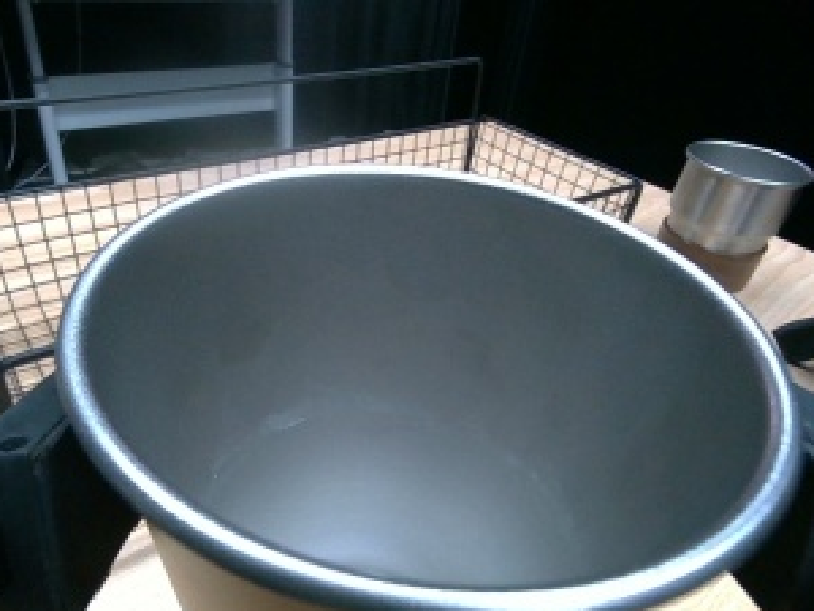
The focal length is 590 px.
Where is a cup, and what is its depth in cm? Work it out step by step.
Pixel: (739, 186)
Edges: (681, 172), (775, 232)
Size in pixels = sqrt((775 - 681)^2 + (232 - 172)^2) = 112 px
Real size ≈ 7.1 cm
Depth = focal length * real size / size in pixels = 590 * 7.1 / 112 = 37.4 cm
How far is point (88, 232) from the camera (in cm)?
42.1
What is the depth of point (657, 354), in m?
0.090
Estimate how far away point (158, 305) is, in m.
0.090
